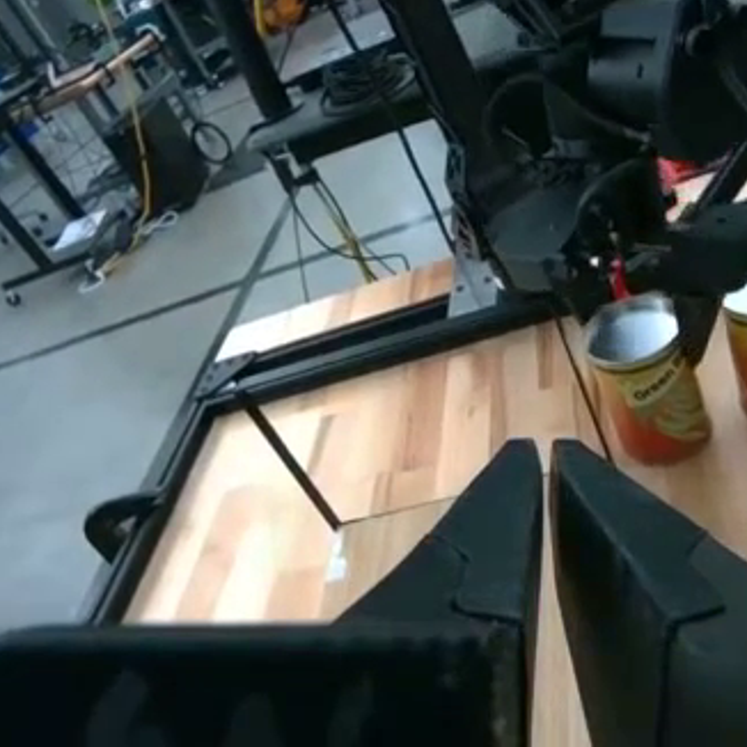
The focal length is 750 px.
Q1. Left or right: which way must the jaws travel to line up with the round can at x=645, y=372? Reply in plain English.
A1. Looks like right.

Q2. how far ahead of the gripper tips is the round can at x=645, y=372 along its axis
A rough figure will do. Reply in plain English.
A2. Looks like 13 inches.

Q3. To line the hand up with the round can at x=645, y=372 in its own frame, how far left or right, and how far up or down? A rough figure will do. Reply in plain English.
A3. You'd move 4 inches to the right and 5 inches down.

